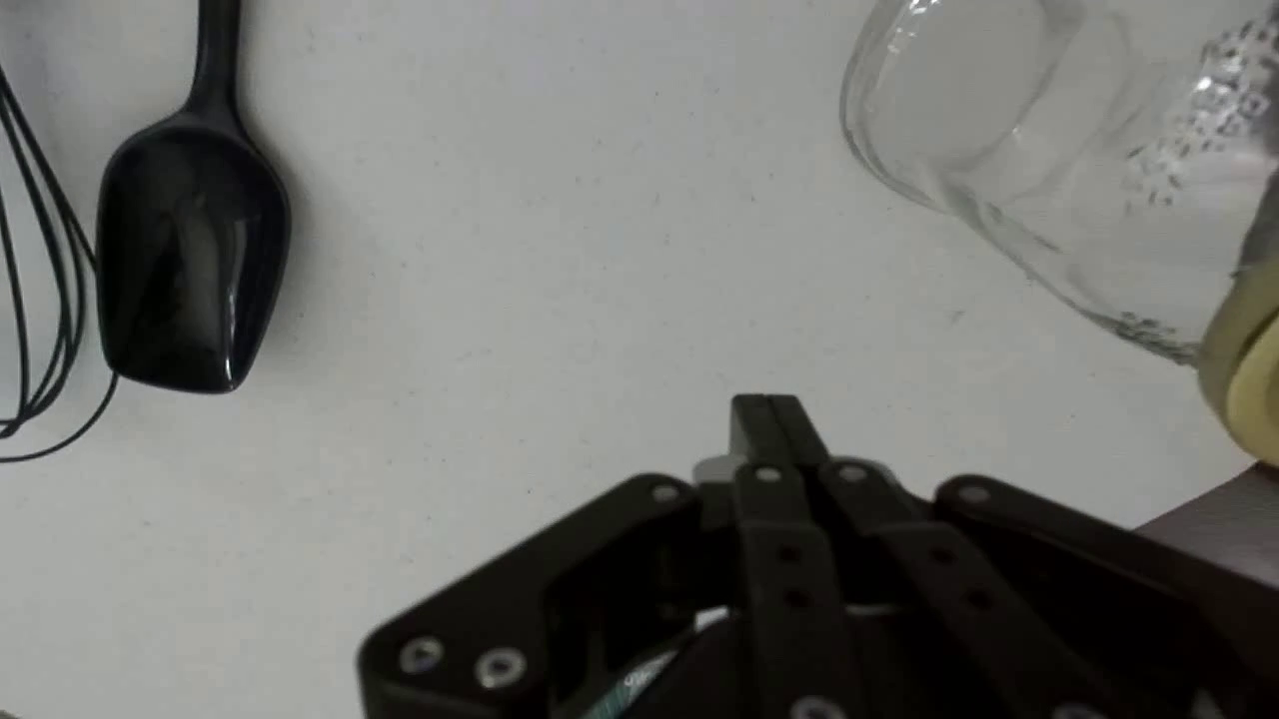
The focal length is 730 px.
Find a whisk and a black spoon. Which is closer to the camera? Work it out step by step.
Whisk: pixel (73, 263), depth ~ 24.3 cm
Black spoon: pixel (193, 203), depth ~ 21.9 cm
Comparison: 21.9 < 24.3
Answer: black spoon
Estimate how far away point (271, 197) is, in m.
0.228
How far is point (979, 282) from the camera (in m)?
0.309
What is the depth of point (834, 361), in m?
0.318
